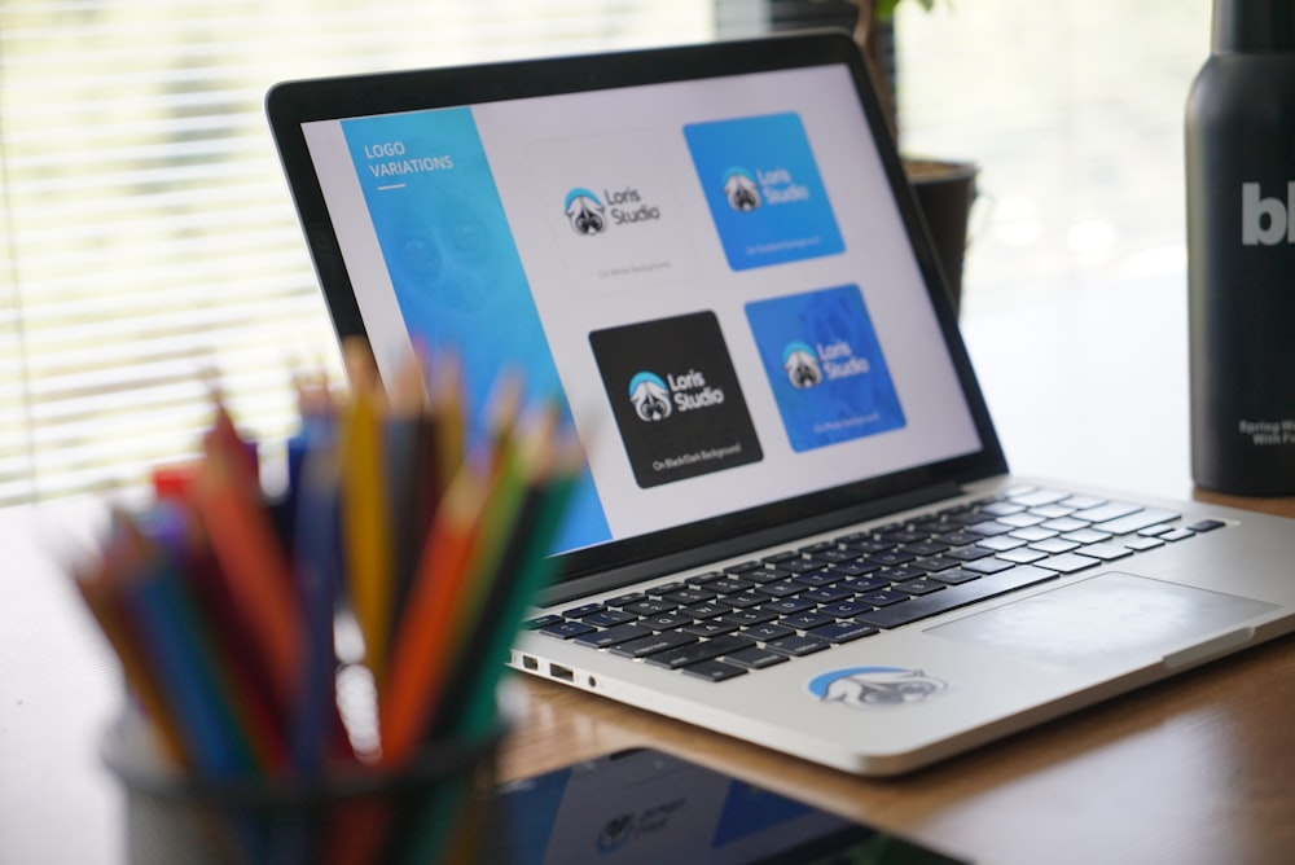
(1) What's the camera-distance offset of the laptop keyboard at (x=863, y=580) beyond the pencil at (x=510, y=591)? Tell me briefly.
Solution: Roughly 32.3 centimeters.
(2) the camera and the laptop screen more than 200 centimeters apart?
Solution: no
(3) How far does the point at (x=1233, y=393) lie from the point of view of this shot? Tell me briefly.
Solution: 104.4 centimeters or so.
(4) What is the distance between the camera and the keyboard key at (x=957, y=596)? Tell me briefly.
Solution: Its depth is about 86.2 centimeters.
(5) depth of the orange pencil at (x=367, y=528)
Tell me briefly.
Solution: It's 56.7 centimeters away.
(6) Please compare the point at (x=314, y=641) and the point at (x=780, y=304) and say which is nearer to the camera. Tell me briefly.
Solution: Pretty sure it's the point at (x=314, y=641).
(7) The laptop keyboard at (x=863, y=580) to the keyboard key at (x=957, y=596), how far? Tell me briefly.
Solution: roughly 4.4 centimeters
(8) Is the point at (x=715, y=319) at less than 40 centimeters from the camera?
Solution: no
